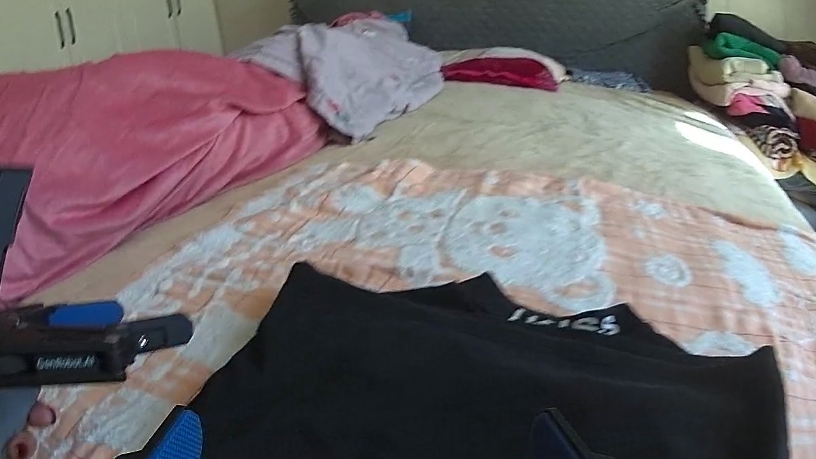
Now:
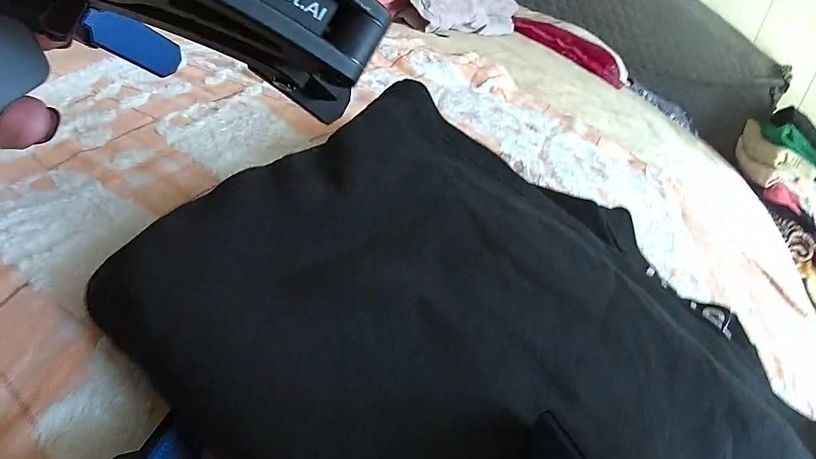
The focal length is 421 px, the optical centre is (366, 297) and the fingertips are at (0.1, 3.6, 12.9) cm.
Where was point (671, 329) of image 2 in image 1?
[522, 369]
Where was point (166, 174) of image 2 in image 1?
[182, 377]
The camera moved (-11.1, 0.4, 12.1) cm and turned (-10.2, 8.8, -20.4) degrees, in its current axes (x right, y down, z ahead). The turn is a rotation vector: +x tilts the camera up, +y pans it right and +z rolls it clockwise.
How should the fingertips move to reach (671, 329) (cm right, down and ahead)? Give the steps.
Same point in image 1: (522, 369)
Lens distortion: too large to triangulate
Depth by eye ≈ 16.1 cm
Right of the camera ≈ 14.6 cm
Down from the camera ≈ 1.5 cm
From the fingertips = (right, down, depth) - fingertips = (14.6, 1.5, 16.1) - (0.1, 3.6, 12.9) = (14.5, -2.1, 3.2) cm
Is that point where the fingertips would close? no
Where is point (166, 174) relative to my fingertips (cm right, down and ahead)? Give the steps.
Same point in image 1: (182, 377)
Lens distortion: too large to triangulate
Depth by eye ≈ 17.9 cm
Right of the camera ≈ -9.6 cm
Down from the camera ≈ -5.9 cm
From the fingertips = (right, down, depth) - fingertips = (-9.6, -5.9, 17.9) - (0.1, 3.6, 12.9) = (-9.7, -9.5, 5.0) cm
Is that point where the fingertips would close? no
